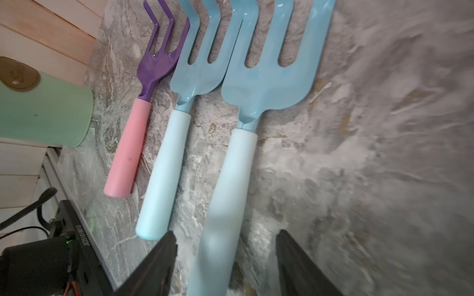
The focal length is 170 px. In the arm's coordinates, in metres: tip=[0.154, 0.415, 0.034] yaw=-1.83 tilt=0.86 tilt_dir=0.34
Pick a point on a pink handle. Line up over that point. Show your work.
Pink handle: pixel (119, 183)
Where the gripper would land: (231, 238)
Gap right in the image ≈ -0.135 m
Gap up in the image ≈ 0.029 m
Image right, in the arm's axes = (cos(yaw), sin(yaw)) = (cos(-1.83), sin(-1.83)) = (-0.256, -0.967)
Image up, in the arm's axes = (-sin(yaw), cos(yaw)) = (0.967, -0.256)
Move = gap right × image right + gap up × image up = -0.135 × (-0.256, -0.967) + 0.029 × (0.967, -0.256) = (0.063, 0.123) m
Goal = tip + move = (0.154, 0.415) + (0.063, 0.123) = (0.217, 0.538) m
Length of the move = √(0.063² + 0.123²) = 0.138 m
Already lined up (within 0.02 m)? 0.138 ≥ 0.02, so no
